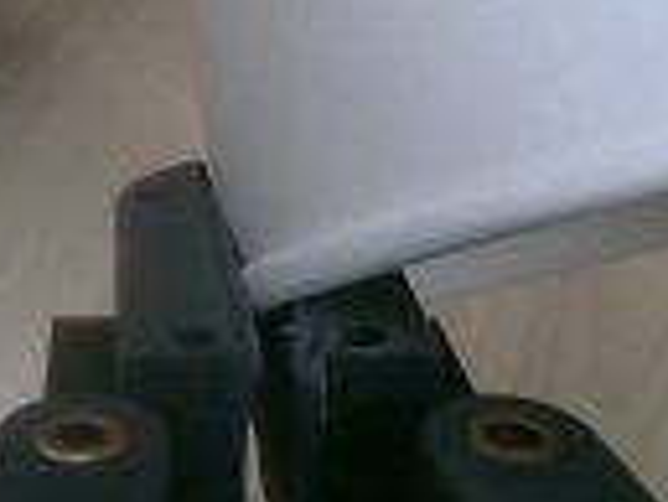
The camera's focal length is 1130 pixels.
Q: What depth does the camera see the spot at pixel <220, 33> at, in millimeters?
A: 97
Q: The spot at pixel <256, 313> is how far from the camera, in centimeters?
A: 9.1
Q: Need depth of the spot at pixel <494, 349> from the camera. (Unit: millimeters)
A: 204
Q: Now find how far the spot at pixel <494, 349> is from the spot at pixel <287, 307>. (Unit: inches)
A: 4.7
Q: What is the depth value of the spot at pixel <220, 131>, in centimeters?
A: 10.0
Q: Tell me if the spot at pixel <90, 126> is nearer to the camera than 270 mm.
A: yes
